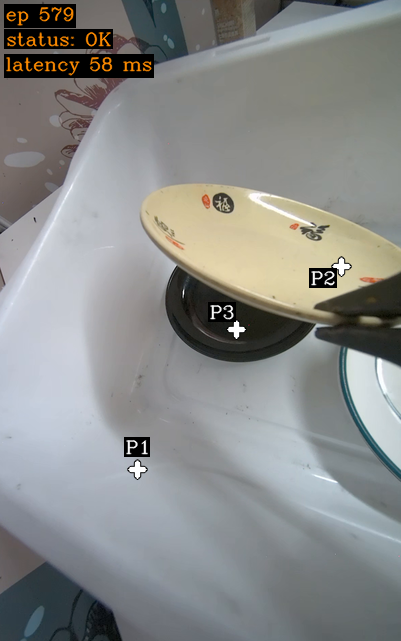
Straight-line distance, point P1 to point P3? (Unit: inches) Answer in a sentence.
The distance from point P1 to point P3 is 5.5 inches.
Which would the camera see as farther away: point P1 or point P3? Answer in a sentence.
In terms of distance to the camera, between point P1 and point P3 the larger belongs to point P3.
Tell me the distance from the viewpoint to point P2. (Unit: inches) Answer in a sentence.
The camera sees point P2 at a depth of 5.8 inches.
